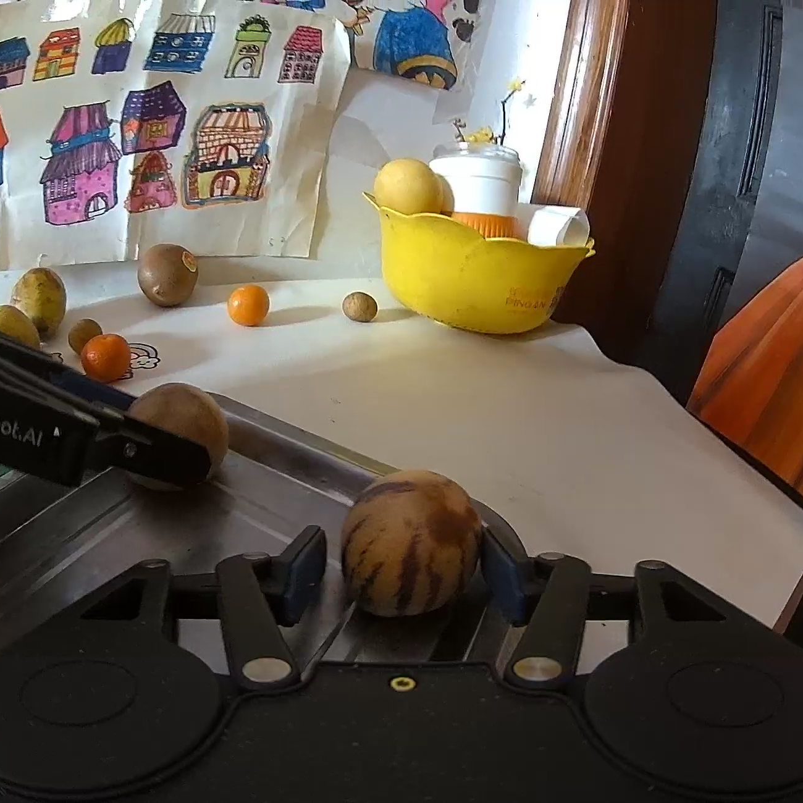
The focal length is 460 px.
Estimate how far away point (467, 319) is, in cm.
38.0
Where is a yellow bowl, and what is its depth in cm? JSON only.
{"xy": [502, 285], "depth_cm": 35.2}
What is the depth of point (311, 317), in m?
0.380
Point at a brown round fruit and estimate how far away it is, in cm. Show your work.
Location: (413, 528)
Opposite edges: (411, 470), (411, 614)
Size in the image = 614 - 470 = 144 px
True size ≈ 4.6 cm
Depth = focal length * true size / size in the image = 460 * 4.6 / 144 = 14.7 cm
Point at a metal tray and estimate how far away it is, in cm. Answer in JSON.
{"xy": [73, 542], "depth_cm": 14.8}
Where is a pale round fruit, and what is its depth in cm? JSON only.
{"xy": [406, 185], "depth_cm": 32.9}
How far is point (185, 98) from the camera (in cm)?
29.9
